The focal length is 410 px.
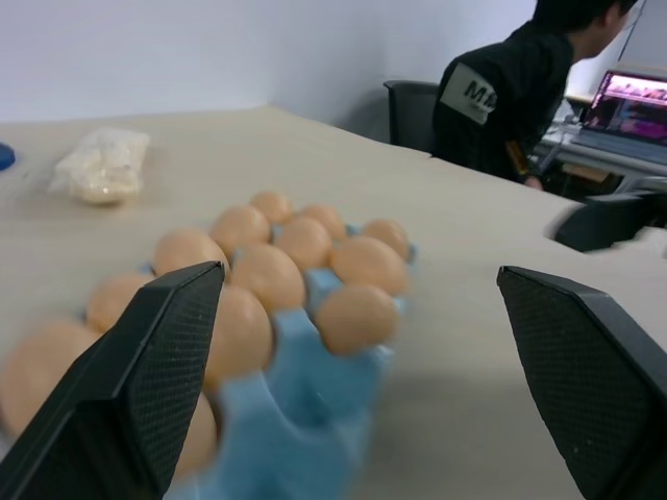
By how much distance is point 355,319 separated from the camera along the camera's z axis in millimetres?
207

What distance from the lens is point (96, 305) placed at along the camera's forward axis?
185 mm

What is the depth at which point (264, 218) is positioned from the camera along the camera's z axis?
0.294 meters

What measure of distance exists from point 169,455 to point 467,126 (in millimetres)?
1004

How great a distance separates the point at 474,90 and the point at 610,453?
0.976 meters

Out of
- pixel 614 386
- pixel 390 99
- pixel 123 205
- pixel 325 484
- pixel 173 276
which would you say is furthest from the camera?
pixel 390 99

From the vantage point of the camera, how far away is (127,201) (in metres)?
0.385

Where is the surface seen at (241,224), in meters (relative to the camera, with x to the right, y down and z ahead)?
(-0.061, -0.018, 0.278)

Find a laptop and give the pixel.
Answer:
[633,101]

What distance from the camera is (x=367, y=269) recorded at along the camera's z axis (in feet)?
0.837

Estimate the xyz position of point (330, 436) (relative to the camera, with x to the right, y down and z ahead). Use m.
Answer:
(0.000, 0.078, 0.170)

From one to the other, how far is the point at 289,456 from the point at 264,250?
11.4 centimetres

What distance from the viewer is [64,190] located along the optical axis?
389 mm

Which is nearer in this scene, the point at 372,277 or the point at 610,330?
the point at 610,330

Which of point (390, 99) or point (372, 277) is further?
point (390, 99)

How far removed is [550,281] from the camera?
8.4 cm

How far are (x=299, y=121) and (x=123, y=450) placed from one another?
2.735 ft

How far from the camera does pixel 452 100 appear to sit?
93.7 centimetres
